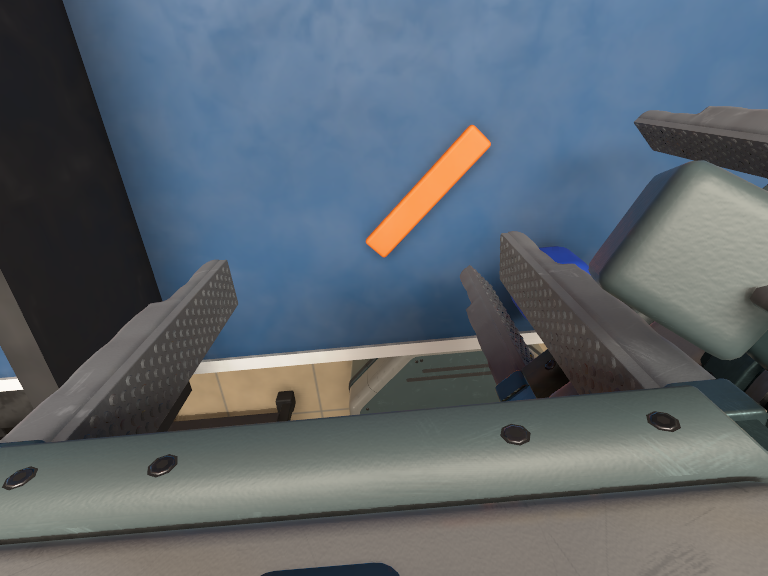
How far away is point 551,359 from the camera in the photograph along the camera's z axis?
16.6 centimetres

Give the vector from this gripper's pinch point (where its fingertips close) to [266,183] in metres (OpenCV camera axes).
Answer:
(-0.081, -0.071, 0.123)

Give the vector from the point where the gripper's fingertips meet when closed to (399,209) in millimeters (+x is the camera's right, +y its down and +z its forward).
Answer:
(21, -52, 126)

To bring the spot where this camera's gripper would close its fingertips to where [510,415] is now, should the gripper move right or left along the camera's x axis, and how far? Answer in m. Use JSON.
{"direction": "right", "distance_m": 0.031}

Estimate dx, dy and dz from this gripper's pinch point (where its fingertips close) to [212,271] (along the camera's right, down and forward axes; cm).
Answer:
(-6.7, 0.2, -1.8)

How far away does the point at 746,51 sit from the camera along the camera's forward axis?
0.303 m

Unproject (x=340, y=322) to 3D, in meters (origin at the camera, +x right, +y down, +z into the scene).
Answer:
(-0.039, 0.031, 0.382)

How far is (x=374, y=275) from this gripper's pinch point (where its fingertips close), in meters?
0.157

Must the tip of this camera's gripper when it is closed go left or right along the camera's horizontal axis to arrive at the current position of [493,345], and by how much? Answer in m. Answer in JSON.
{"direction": "right", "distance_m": 0.064}

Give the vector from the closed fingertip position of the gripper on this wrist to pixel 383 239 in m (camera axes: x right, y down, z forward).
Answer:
(0.008, -0.030, 0.136)

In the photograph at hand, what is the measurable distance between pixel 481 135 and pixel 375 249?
0.382ft

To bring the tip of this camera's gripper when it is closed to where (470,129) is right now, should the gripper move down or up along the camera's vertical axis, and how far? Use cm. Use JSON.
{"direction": "up", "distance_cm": 10.6}

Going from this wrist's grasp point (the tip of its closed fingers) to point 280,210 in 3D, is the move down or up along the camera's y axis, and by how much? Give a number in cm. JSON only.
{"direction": "up", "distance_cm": 5.2}

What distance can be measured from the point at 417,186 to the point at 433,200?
0.017 m

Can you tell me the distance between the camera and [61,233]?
26.1 cm

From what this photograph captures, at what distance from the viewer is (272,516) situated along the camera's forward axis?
6.2 centimetres

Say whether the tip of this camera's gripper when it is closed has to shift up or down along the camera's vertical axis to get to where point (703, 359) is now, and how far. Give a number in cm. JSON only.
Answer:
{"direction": "down", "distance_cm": 2.9}

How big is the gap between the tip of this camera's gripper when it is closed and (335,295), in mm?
168

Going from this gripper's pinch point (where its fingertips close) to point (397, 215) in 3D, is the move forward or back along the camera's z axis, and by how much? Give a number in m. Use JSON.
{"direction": "forward", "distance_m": 0.128}
